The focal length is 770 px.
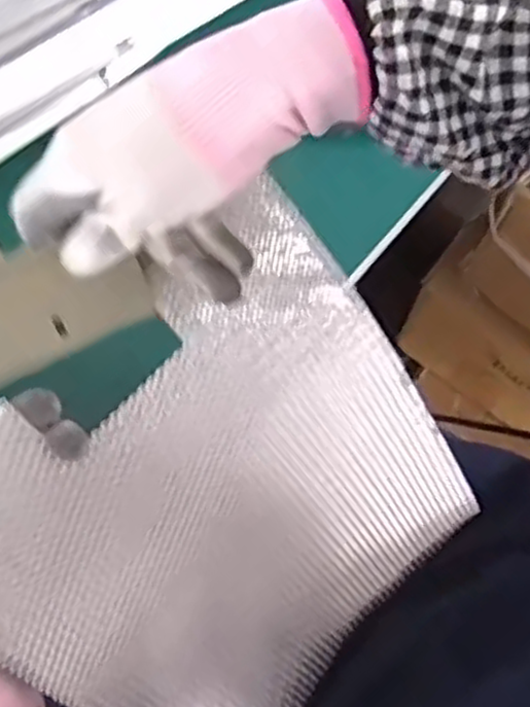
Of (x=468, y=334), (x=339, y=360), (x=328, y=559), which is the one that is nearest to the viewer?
(x=339, y=360)

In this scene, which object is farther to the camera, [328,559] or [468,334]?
[468,334]

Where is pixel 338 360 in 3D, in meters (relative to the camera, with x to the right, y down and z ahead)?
(0.041, 0.003, 0.442)

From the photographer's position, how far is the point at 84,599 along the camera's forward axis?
1.321ft

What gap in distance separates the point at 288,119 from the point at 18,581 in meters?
0.249

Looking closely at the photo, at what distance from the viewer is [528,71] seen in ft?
0.922

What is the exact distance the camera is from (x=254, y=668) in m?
0.497

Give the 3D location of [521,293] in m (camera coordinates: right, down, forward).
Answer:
(0.250, -0.059, 0.756)

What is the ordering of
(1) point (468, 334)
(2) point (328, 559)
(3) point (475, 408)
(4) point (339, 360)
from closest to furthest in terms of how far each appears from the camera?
(4) point (339, 360), (2) point (328, 559), (1) point (468, 334), (3) point (475, 408)

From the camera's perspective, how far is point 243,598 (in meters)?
0.481

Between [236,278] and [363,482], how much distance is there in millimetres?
206

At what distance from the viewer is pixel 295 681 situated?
524 mm

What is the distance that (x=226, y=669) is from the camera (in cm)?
48.2

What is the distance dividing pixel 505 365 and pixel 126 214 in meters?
0.670

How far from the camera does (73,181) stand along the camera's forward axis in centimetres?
30.5

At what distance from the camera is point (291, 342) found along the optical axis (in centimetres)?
42.3

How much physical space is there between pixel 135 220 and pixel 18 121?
0.281 metres

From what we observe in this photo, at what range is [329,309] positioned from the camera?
425 mm

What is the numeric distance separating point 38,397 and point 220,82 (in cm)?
16.3

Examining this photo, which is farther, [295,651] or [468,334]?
[468,334]

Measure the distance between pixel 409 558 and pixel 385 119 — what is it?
13.85 inches

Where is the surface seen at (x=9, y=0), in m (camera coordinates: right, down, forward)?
(-0.173, -0.239, 0.510)

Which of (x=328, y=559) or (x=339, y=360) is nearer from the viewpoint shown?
(x=339, y=360)
